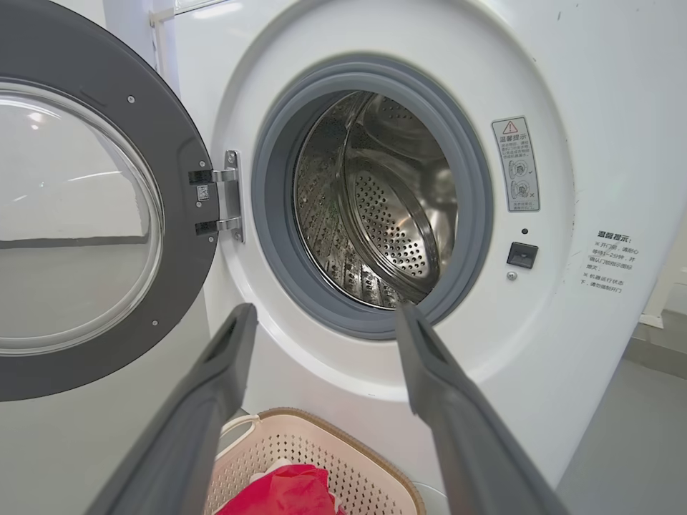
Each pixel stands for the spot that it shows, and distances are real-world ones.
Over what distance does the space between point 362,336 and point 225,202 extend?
0.29 meters

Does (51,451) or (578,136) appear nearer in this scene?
(578,136)

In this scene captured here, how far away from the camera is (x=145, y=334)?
486mm

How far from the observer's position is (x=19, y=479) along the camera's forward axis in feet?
1.68

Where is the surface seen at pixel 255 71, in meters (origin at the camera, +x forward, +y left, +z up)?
(0.464, 0.116, 0.242)

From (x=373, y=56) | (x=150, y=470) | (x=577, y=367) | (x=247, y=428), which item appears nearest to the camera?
(x=150, y=470)

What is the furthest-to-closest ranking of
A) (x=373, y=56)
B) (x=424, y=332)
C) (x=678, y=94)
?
(x=373, y=56), (x=678, y=94), (x=424, y=332)

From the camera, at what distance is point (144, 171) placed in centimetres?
43.1

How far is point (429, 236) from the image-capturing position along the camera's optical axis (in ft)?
2.53

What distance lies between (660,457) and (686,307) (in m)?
0.59

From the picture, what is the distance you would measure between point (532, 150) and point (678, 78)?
0.323ft

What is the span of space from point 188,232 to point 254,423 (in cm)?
31.6

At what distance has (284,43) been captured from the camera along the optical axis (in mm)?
428

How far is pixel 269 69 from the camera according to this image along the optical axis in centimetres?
45.1

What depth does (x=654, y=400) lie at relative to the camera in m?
0.85

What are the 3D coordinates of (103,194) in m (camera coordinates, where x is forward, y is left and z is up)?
(0.402, 0.289, 0.077)

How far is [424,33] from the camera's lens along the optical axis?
341 millimetres

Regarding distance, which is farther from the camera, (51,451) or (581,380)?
(51,451)

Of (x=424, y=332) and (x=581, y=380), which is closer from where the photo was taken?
(x=424, y=332)

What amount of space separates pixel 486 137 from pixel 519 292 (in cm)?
14.9

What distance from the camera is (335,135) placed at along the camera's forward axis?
0.75m

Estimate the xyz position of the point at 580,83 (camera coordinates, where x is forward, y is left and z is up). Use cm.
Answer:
(27.6, -17.2, 12.7)

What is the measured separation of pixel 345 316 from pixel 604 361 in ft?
0.95
